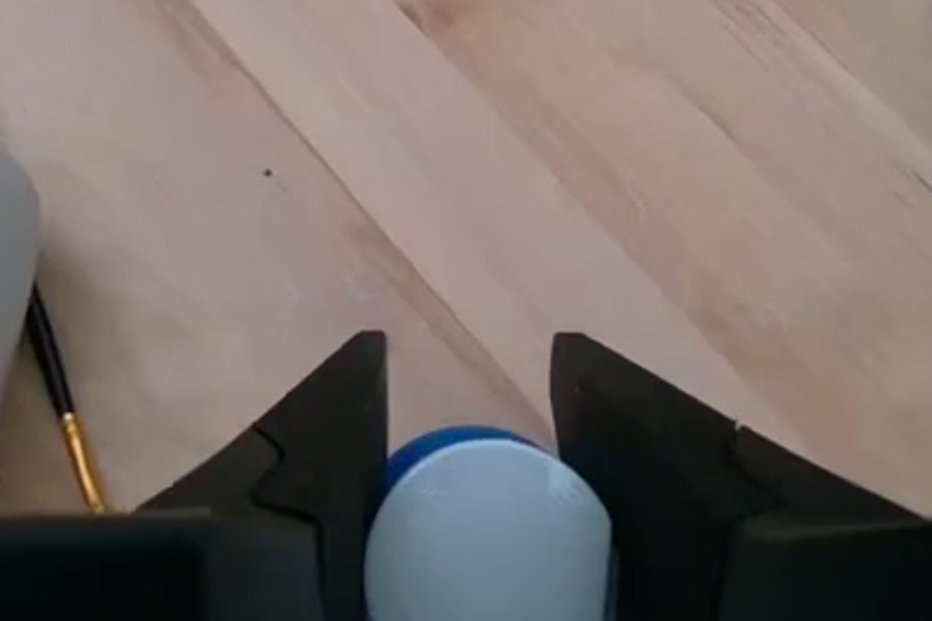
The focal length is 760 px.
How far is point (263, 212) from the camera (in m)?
0.192
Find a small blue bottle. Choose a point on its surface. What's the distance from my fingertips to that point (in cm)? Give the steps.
Where the fingertips would meet: at (474, 373), depth ~ 11.0 cm
Small blue bottle: at (457, 540), depth ~ 7.1 cm
Forward = object depth - fingertip depth = 7.1 - 11.0 = -3.9 cm
Right of the fingertips ~ -0.5 cm
Down from the fingertips ~ 0.9 cm
Total distance = sqrt(forward**2 + right**2 + down**2) = sqrt((-3.9)**2 + (-0.5)**2 + 0.9**2) = 4.0 cm
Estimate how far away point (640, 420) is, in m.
0.076
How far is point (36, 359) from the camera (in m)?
0.176
